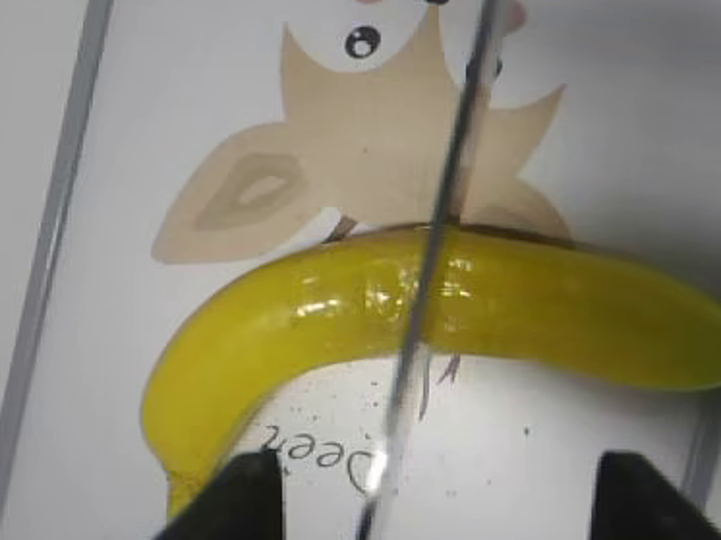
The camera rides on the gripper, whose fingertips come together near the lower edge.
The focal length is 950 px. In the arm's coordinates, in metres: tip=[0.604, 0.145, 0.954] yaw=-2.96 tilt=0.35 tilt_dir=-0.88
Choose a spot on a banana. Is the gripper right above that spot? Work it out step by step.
Banana: at (604, 318)
Spot straight below the gripper: (515, 354)
Offset right in the image ≈ 0.022 m
Offset up in the image ≈ 0.010 m
Image right, in the arm's axes = (cos(yaw), sin(yaw)) = (cos(-2.96), sin(-2.96)) = (-0.984, -0.181)
Image up, in the arm's axes = (-sin(yaw), cos(yaw)) = (0.181, -0.984)
Move = offset right × image right + offset up × image up = 0.022 × (-0.984, -0.181) + 0.010 × (0.181, -0.984) = (-0.020, -0.014) m
New position = tip + move = (0.604, 0.145) + (-0.020, -0.014) = (0.584, 0.131) m
Distance to move = √((-0.020)² + (-0.014)²) = 0.024 m
Lined up (within 0.02 m)? 0.024 ≥ 0.02, so no
